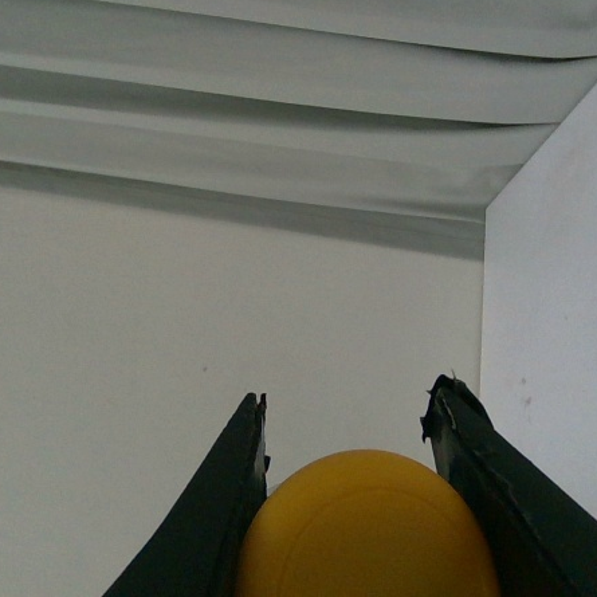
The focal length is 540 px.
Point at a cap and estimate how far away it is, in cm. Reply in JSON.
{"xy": [369, 525], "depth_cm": 6.9}
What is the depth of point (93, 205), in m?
0.88
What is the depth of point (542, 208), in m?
0.66
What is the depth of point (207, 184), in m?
0.85
